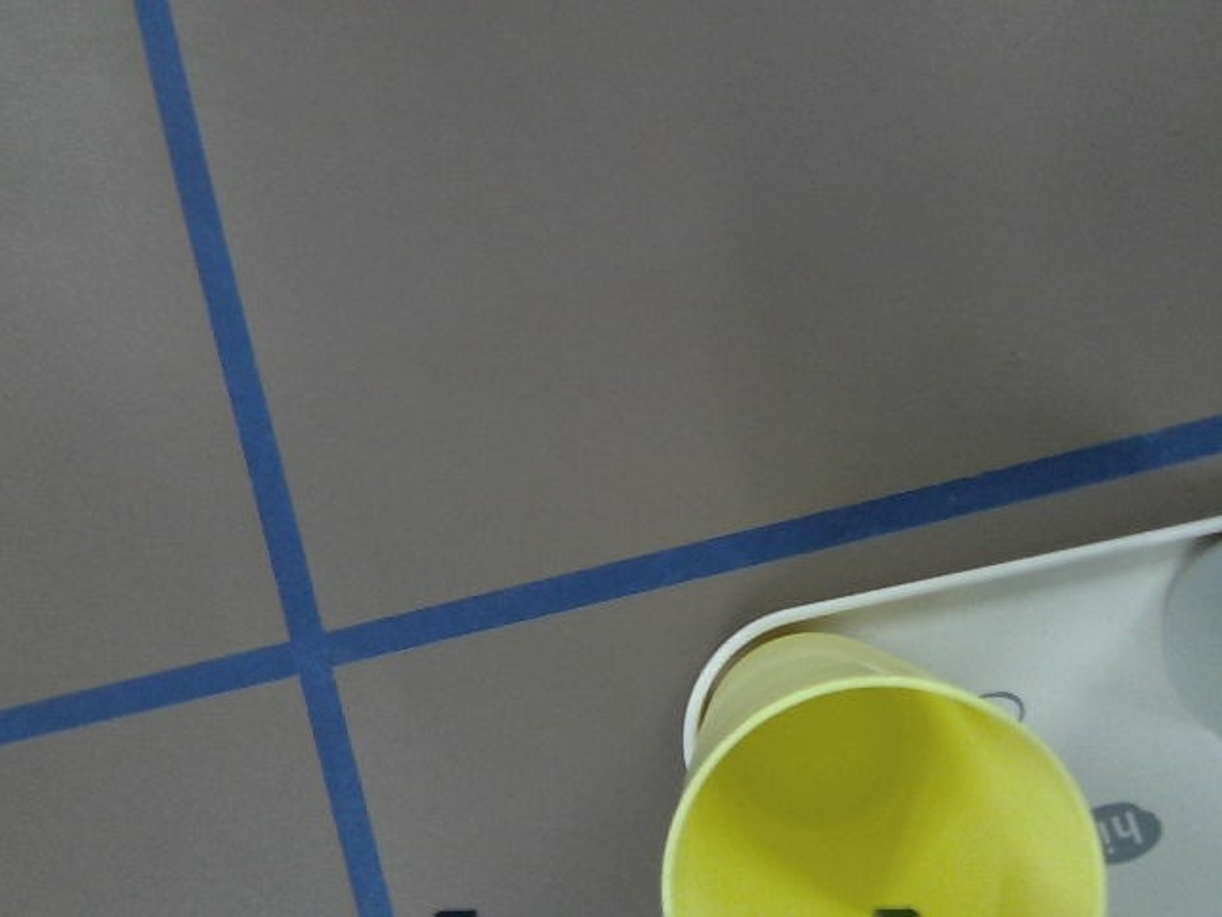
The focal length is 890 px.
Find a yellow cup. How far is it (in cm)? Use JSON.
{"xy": [860, 788], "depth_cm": 23.7}
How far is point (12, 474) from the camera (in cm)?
25.8
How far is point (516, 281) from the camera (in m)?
0.24
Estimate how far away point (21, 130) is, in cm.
25.5
